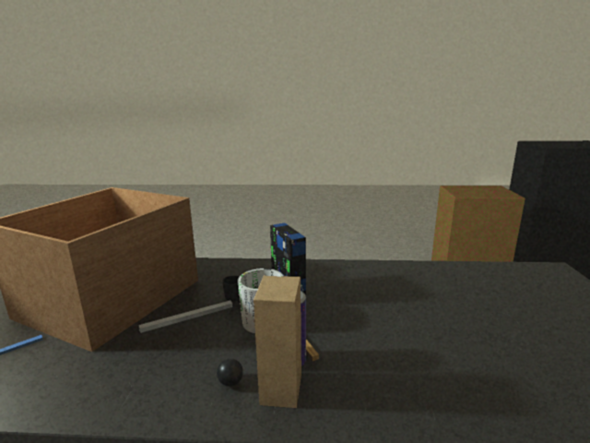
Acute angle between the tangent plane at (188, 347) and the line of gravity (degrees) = 90 degrees
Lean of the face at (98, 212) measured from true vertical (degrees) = 0 degrees
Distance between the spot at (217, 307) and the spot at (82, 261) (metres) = 0.287 m
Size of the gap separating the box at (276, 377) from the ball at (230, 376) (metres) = 0.036 m
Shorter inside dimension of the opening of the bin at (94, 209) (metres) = 0.248 m
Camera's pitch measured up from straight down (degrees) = 71 degrees
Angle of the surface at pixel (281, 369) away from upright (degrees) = 0 degrees
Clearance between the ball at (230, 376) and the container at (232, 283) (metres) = 0.234 m
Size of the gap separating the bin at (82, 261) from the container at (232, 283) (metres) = 0.107 m
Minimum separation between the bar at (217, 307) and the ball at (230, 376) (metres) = 0.200 m
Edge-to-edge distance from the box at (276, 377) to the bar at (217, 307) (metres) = 0.229 m
